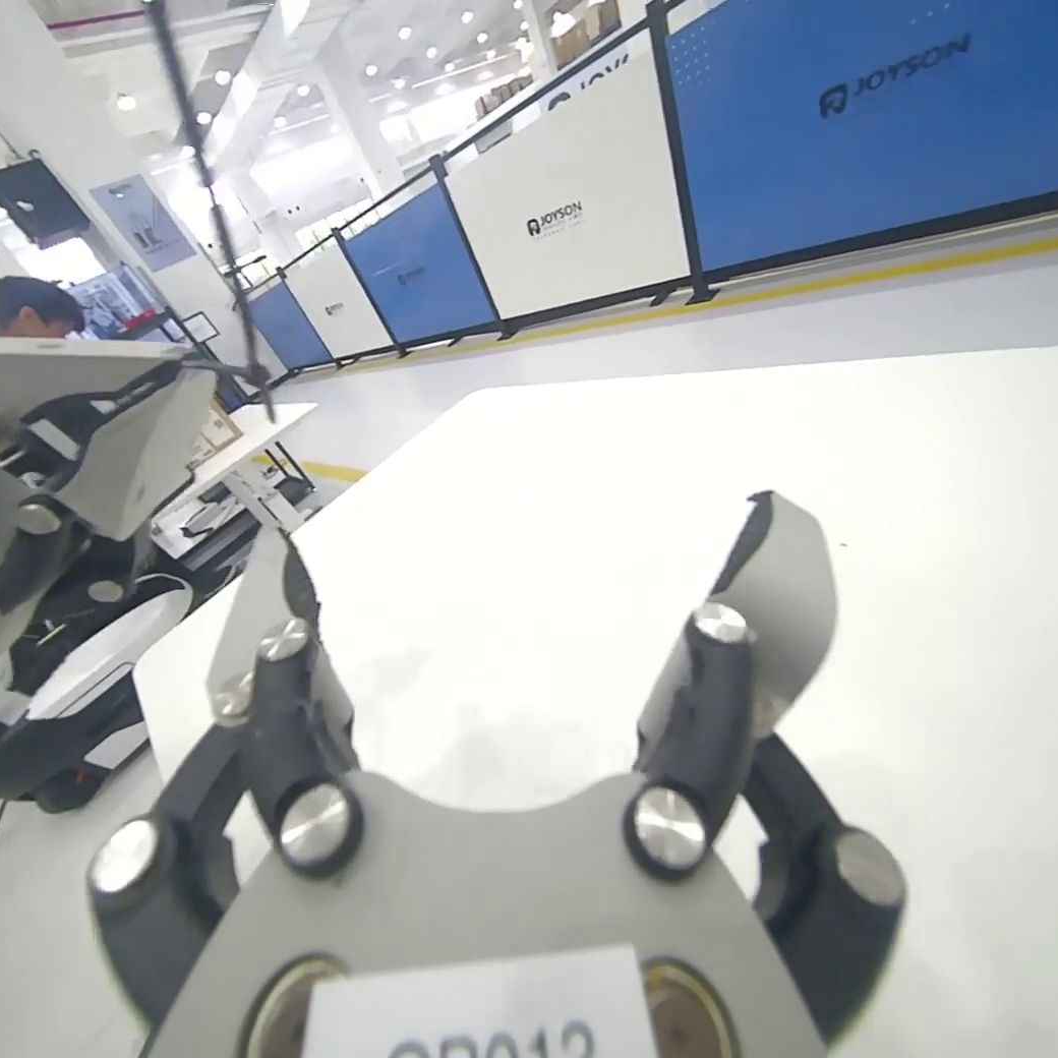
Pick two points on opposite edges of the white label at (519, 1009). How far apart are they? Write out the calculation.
Physical span ≈ 3.3 cm
Endpoints: (308, 1009), (646, 1009)
Apparent span = 646 − 308 = 338 px
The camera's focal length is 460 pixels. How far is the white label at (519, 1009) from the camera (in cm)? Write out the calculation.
Distance from the camera = focal length × physical span ÷ apparent span = 460 × 3.3 ÷ 338 = 4.5 cm
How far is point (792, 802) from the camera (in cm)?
7.6
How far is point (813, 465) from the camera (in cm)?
33.0
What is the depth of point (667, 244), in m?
2.081
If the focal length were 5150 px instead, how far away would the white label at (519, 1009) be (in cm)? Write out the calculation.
Distance from the camera = focal length × physical span ÷ apparent span = 5150 × 3.3 ÷ 338 = 50.3 cm
